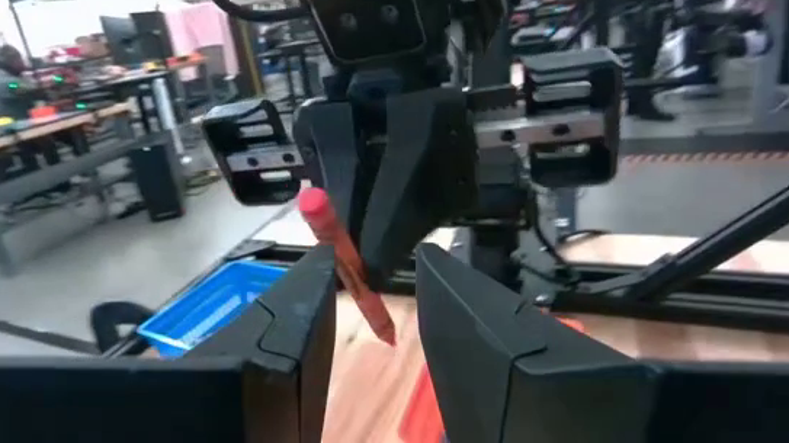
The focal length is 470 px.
> Must the end effector translate rightward to align with the red-orange crayon located at (316, 208)?
No
> How far must the jaws travel forward to reach the level of the red-orange crayon located at (316, 208)? Use mm.
For the fingertips to be even with the red-orange crayon located at (316, 208), the arm must advance 16 millimeters.
